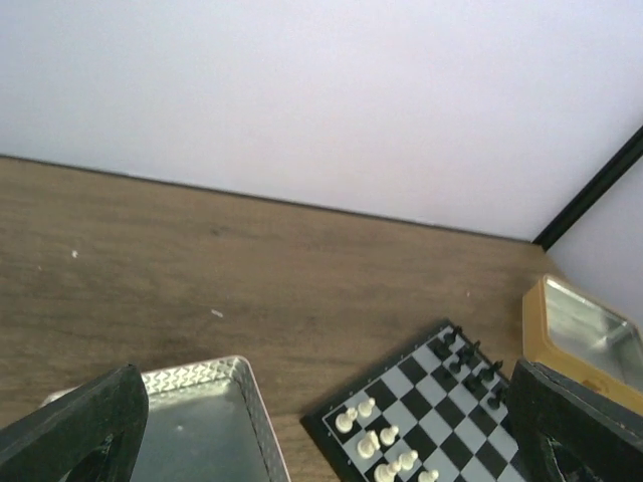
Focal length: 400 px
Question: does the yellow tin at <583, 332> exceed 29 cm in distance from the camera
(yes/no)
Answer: yes

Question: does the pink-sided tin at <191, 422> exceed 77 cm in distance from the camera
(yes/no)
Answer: no

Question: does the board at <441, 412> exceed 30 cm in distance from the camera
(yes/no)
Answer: yes

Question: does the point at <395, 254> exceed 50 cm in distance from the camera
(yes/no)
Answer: yes

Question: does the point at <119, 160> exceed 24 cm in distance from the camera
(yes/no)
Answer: yes

